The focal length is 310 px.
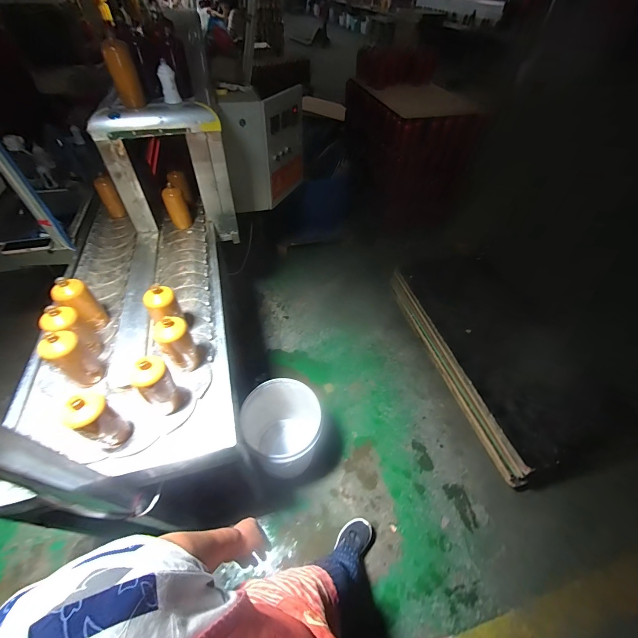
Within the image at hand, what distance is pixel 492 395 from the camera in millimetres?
1338

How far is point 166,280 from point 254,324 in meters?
0.759

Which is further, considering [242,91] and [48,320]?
[242,91]

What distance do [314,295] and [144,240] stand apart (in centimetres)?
113.9

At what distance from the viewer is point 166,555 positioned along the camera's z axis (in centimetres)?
21.4

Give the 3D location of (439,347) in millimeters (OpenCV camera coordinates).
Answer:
(612, 147, 1560)

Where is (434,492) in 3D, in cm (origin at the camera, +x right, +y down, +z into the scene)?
(49.5, 73.9, 131.0)

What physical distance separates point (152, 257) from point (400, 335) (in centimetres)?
136.5

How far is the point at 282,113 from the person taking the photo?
1.440 m

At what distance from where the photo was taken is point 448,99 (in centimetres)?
216.8

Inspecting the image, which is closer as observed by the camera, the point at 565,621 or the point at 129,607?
the point at 129,607

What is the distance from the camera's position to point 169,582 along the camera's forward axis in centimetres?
19.2

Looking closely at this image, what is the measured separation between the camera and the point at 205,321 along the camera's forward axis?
1.002 metres

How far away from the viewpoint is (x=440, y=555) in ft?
3.853

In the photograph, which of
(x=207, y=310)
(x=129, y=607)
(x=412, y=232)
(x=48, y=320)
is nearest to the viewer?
(x=129, y=607)

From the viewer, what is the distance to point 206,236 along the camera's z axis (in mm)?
1310

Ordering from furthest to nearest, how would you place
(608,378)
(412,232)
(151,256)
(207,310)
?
(412,232), (608,378), (151,256), (207,310)

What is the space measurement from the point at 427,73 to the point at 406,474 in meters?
2.535

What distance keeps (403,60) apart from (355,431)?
2.367 metres

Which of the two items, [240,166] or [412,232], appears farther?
[412,232]

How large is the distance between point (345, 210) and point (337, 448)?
5.325ft

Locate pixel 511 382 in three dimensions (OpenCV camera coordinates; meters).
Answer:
(0.834, 0.274, 1.330)

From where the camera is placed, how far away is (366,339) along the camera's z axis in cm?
182.8
